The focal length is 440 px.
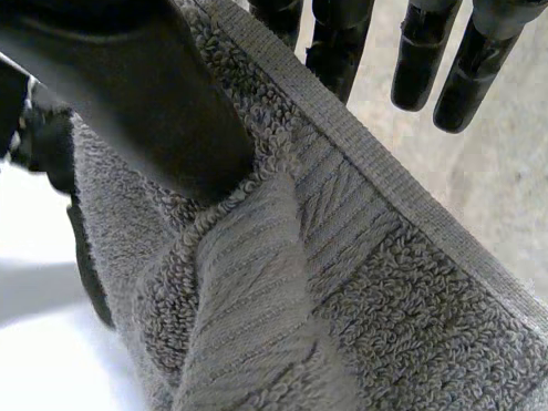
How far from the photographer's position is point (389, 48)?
0.74 m

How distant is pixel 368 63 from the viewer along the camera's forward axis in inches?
30.14

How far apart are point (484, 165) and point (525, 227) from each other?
0.11 m

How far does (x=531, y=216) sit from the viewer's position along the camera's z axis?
0.61 metres

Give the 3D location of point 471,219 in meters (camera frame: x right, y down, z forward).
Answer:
(0.307, 0.023, 0.671)

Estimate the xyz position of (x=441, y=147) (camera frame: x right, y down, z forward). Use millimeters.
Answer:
(268, -92, 695)

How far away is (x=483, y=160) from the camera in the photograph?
2.146ft

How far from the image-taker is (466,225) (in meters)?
0.68

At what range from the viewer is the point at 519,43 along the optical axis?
611mm

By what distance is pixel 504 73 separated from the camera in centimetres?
62.8

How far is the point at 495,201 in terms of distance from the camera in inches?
25.43

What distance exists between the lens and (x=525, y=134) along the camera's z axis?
0.61m

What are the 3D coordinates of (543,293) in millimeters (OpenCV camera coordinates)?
(386, 126, 609)
